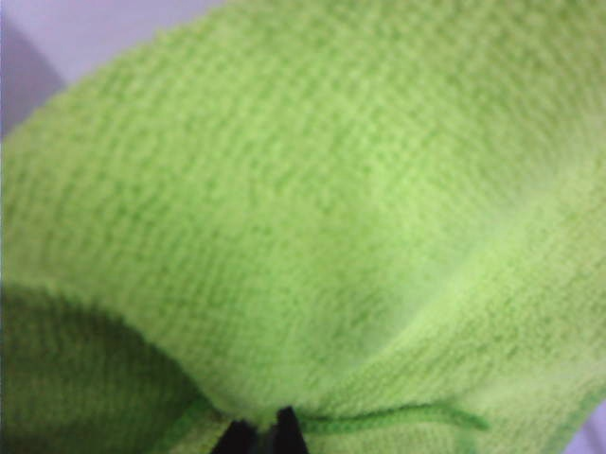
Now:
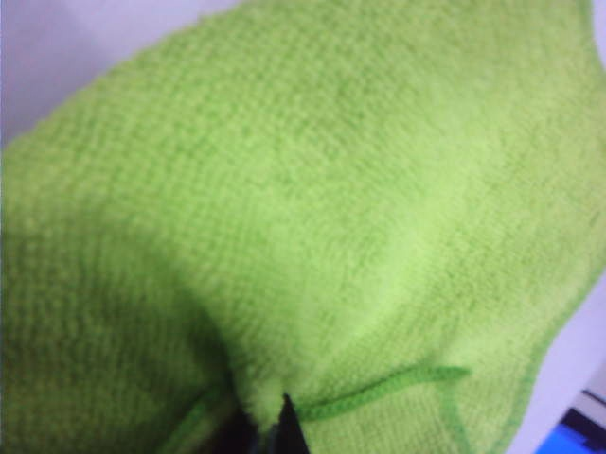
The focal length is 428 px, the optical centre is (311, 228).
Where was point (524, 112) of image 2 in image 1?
out of view
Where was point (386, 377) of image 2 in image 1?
moved
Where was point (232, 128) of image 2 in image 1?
moved
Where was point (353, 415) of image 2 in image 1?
moved
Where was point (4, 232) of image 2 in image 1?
out of view
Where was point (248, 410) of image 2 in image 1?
moved
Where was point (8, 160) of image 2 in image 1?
out of view
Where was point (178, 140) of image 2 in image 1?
moved
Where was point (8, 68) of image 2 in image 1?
out of view
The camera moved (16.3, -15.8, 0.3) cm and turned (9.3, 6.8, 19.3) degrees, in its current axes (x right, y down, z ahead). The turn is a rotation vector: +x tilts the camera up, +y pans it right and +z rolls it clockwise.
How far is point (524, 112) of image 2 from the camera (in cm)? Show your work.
Same point in image 1: out of view, so can't triangulate
Depth by eye ~ 11.7 cm
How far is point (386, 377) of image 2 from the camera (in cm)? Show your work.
Same point in image 1: it moved, so can't triangulate
Depth by eye ~ 11.3 cm
